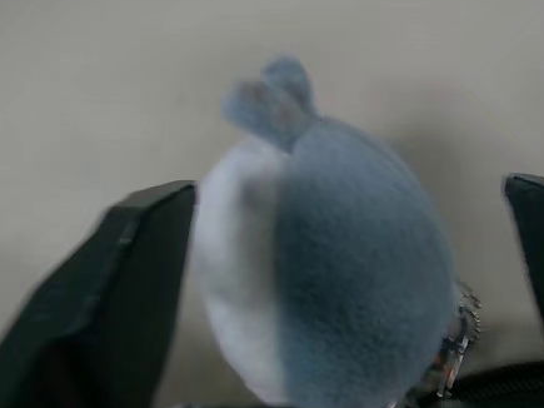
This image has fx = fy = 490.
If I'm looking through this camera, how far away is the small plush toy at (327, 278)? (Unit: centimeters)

Roughly 9.9 centimeters

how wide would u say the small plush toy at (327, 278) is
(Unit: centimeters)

Roughly 6.5 centimeters

